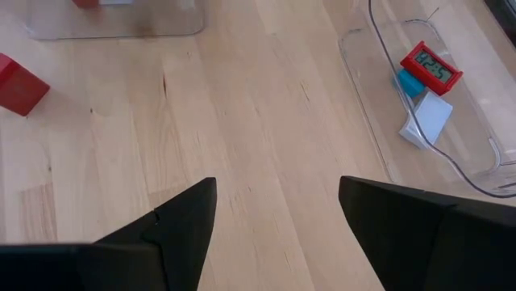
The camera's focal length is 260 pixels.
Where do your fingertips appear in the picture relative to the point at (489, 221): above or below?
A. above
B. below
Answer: A
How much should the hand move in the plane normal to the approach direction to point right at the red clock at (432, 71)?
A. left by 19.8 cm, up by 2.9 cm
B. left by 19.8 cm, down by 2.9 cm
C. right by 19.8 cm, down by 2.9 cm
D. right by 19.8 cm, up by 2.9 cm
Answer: D
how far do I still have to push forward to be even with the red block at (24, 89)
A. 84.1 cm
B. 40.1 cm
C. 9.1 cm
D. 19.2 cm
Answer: D
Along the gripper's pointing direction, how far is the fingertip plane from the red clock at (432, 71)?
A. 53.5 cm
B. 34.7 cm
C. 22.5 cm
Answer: C
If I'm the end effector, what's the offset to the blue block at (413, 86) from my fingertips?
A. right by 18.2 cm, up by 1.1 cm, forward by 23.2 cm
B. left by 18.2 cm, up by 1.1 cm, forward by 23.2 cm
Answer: A
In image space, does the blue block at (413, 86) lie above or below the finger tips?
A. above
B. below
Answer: A
